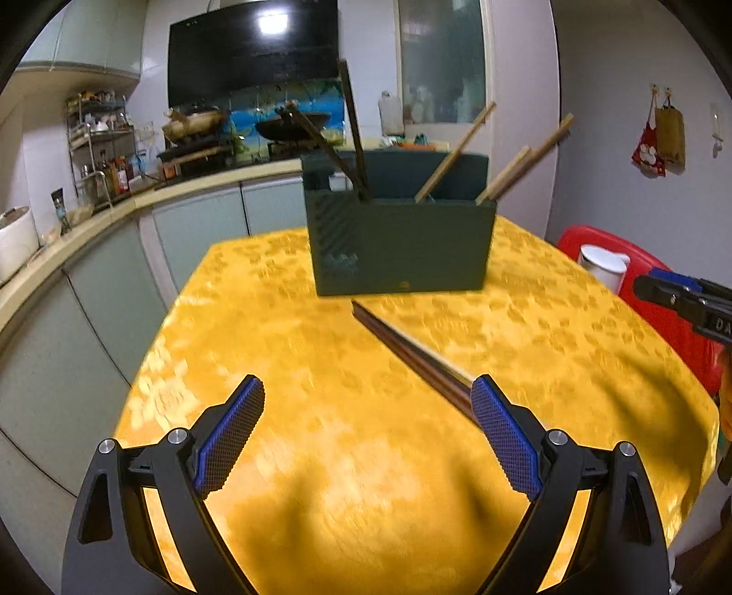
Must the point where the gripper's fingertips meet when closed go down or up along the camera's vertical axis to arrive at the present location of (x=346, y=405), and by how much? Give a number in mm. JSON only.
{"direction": "down", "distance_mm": 44}

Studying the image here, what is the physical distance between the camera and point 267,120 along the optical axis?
861mm

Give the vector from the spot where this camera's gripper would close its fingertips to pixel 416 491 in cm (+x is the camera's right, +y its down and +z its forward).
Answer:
(3.3, 8.4, 1.7)

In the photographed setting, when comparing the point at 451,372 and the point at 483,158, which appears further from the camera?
the point at 483,158

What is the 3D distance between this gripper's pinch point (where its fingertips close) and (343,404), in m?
0.092

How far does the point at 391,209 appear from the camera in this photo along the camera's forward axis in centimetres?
27.2

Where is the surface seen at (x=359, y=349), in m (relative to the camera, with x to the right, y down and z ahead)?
(-0.006, 0.043, 0.260)

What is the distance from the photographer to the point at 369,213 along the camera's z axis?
275 mm

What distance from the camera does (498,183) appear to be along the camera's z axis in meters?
0.261

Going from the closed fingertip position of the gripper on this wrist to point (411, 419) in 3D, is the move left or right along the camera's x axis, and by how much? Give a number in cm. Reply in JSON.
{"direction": "right", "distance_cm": 3.5}

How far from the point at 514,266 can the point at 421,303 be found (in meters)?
0.191

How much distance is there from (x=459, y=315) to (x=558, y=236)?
7.358 ft

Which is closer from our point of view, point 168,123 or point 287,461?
point 287,461

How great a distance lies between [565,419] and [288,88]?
1578 mm

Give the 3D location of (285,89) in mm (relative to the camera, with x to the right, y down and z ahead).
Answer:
(-400, -1076, 1073)

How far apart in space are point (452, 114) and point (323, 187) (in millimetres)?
894

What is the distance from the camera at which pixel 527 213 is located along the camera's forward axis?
831mm

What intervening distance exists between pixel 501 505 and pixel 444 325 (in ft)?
0.617

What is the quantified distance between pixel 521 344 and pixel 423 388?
0.394 ft

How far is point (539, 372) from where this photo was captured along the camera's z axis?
0.221m

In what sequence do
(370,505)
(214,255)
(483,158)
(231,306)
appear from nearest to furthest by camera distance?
(370,505)
(483,158)
(231,306)
(214,255)

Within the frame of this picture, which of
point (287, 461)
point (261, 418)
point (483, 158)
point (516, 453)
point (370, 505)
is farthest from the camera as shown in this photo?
point (483, 158)

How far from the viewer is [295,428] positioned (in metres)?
0.191

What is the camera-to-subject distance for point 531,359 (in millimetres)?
235

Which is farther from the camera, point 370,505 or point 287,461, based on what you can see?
point 287,461

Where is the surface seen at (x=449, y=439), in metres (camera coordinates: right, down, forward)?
(0.060, 0.096, 0.179)

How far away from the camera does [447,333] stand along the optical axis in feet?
0.900
